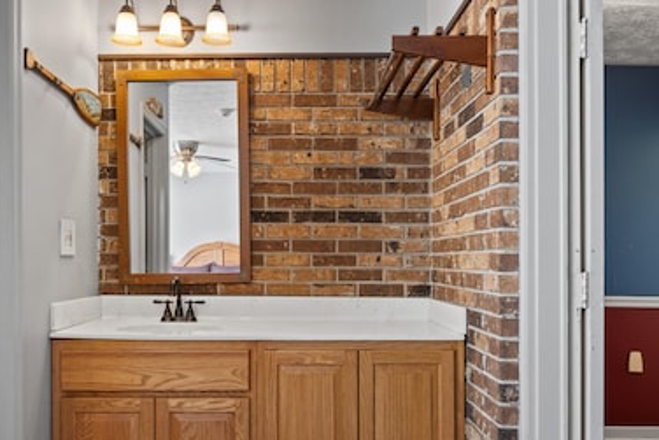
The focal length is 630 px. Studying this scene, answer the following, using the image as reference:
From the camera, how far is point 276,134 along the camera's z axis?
2.90 metres

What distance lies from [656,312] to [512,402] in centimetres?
264

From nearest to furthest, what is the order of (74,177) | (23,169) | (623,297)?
(23,169)
(74,177)
(623,297)

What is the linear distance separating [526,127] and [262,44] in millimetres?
1461

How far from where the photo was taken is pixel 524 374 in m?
1.83

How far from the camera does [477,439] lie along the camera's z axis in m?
2.09

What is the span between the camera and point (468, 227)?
226cm

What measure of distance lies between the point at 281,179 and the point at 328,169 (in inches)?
8.7

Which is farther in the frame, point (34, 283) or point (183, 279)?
point (183, 279)

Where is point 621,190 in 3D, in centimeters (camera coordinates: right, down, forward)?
(184, -18, 410)

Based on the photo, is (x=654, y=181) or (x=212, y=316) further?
(x=654, y=181)

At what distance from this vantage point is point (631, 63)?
4.13 meters

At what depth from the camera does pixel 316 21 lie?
2.93 metres

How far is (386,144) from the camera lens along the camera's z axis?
2899 millimetres

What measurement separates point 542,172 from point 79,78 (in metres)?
1.88

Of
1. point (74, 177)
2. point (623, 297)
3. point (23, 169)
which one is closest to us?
point (23, 169)

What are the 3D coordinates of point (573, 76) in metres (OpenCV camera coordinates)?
(0.68, -0.40, 1.83)

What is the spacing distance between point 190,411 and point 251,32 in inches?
66.6

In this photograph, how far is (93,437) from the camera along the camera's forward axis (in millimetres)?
2222

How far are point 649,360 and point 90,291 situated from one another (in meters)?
3.37

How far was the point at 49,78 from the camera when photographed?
88.7 inches

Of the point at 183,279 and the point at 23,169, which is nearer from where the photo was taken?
the point at 23,169

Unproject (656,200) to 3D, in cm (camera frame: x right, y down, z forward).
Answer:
(206, -11, 410)
